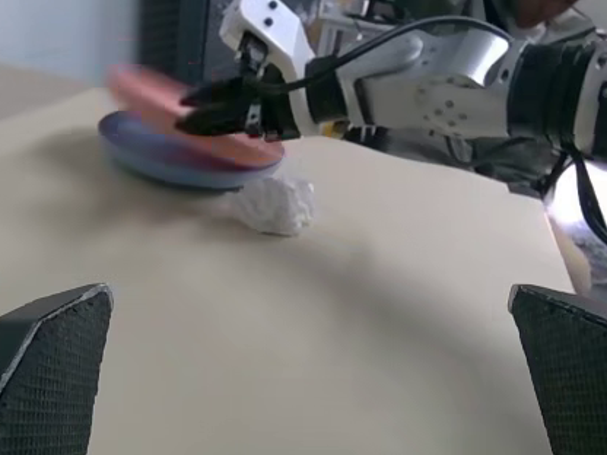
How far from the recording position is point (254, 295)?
0.39 m

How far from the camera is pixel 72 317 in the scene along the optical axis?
0.08 m

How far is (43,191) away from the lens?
46.5 centimetres

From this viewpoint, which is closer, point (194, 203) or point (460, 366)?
point (460, 366)

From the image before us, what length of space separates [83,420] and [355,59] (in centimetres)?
37.3

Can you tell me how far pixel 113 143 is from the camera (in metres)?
0.51

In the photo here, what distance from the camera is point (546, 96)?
361mm

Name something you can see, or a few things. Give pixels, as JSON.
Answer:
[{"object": "pink plate", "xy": [156, 91]}, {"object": "light blue plate", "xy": [156, 152]}]

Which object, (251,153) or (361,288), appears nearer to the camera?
(361,288)

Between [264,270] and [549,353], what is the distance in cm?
33.2

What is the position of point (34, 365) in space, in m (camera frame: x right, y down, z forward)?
(-0.034, 0.017, 0.069)

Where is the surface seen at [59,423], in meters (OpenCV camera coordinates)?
(-0.033, 0.027, 0.074)

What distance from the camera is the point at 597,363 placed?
0.260ft

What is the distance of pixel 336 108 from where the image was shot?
432mm

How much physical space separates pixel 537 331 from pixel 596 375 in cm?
1.7

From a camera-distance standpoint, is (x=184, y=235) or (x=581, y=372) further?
(x=184, y=235)

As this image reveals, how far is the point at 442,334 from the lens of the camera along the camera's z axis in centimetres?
38.5

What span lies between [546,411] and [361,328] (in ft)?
0.93
